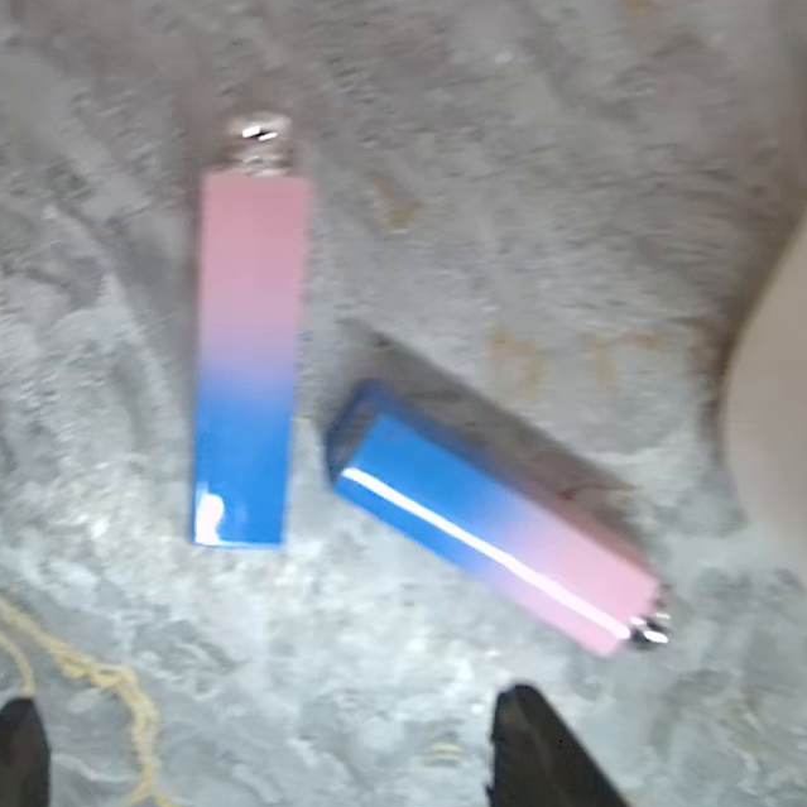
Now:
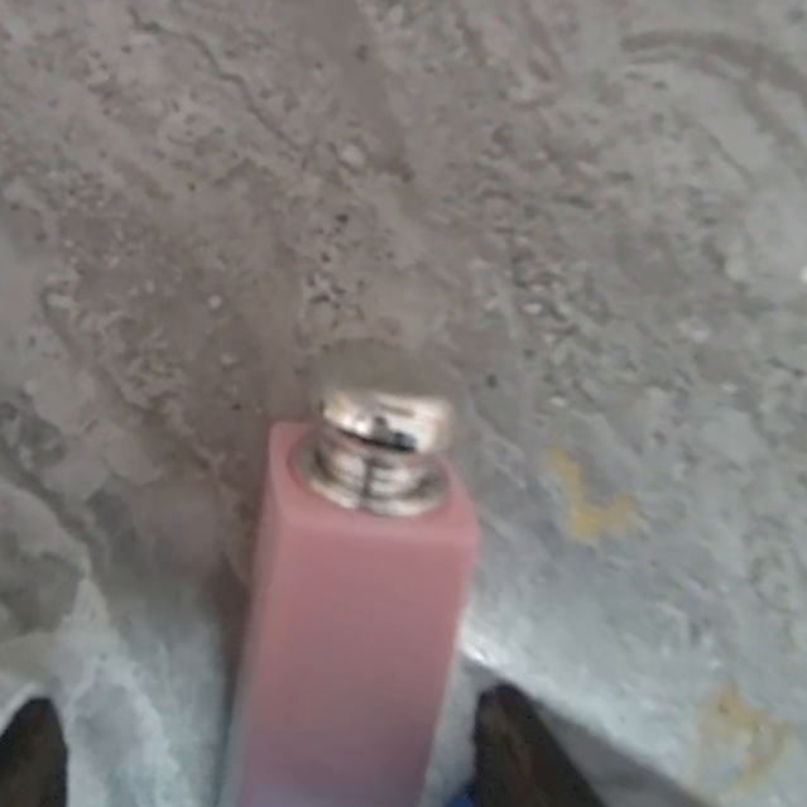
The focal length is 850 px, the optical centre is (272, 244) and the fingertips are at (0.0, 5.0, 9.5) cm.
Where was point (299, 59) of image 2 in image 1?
out of view
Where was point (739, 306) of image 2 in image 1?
[464, 79]
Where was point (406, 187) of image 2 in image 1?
[267, 24]
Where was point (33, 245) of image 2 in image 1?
[69, 72]
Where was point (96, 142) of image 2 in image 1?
[99, 11]
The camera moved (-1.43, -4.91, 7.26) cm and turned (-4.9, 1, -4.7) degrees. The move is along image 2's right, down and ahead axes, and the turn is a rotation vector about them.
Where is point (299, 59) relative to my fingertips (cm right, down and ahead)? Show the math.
In image 1: out of view, so can't triangulate
Estimated depth: about 8.7 cm
Right of the camera = (x - centre x) * depth / focal length = (299 - 272) * 8.7 / 850 = 0.3 cm
Down from the camera = (y - centre y) * depth / focal length = (59 - 244) * 8.7 / 850 = -1.9 cm
From the fingertips = (right, down, depth) - fingertips = (0.3, -1.9, 8.7) - (0.0, 5.0, 9.5) = (0.3, -6.9, -0.8) cm
Between the fingers? no
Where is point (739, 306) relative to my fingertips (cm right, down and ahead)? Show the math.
In image 1: (464, 79)
Lens distortion: small, but non-square pixels can throw off triangulation
Estimated depth: about 9.7 cm
Right of the camera = (x - centre x) * depth / focal length = (739 - 272) * 9.7 / 850 = 5.3 cm
Down from the camera = (y - centre y) * depth / focal length = (306 - 244) * 9.7 / 850 = 0.7 cm
From the fingertips = (right, down, depth) - fingertips = (5.3, 0.7, 9.7) - (0.0, 5.0, 9.5) = (5.3, -4.3, 0.2) cm
Between the fingers? no
